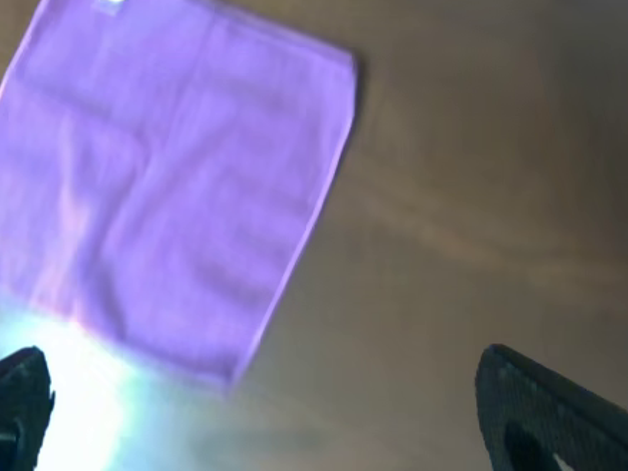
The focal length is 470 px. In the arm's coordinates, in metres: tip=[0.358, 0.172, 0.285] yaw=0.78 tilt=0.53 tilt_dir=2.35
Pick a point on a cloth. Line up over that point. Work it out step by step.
Cloth: pixel (128, 215)
Going straight down, the gripper lands at: (256, 287)
Error right in the image ≈ -0.111 m
Error up in the image ≈ 0.060 m
Image right, in the arm's axes = (cos(yaw), sin(yaw)) = (cos(0.78), sin(0.78)) = (0.711, 0.703)
Image up, in the arm's axes = (-sin(yaw), cos(yaw)) = (-0.703, 0.711)
Move = error right × image right + error up × image up = -0.111 × (0.711, 0.703) + 0.060 × (-0.703, 0.711) = (-0.121, -0.035) m
Target = tip + move = (0.358, 0.172) + (-0.121, -0.035) = (0.237, 0.137) m
Length of the move = √((-0.121)² + (-0.035)²) = 0.126 m
Lined up to begin with (within 0.02 m)? 0.126 ≥ 0.02, so no
